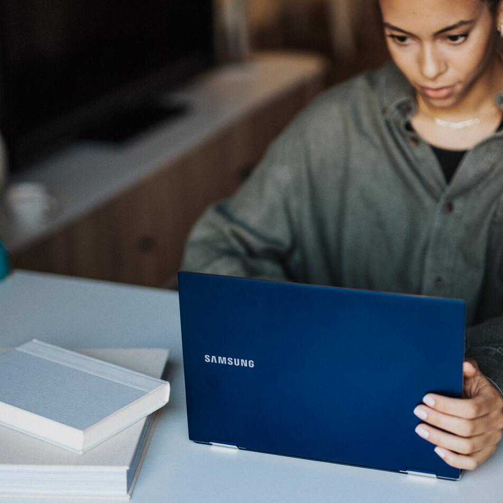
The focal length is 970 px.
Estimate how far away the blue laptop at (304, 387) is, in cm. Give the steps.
Edges: (183, 362), (462, 391)
Physical span ≈ 30.3 cm
Apparent span = √((462 - 183)² + (391 - 362)²) = 281 px
Distance = focal length × physical span / apparent span = 970 × 30.3 / 281 = 104.6 cm
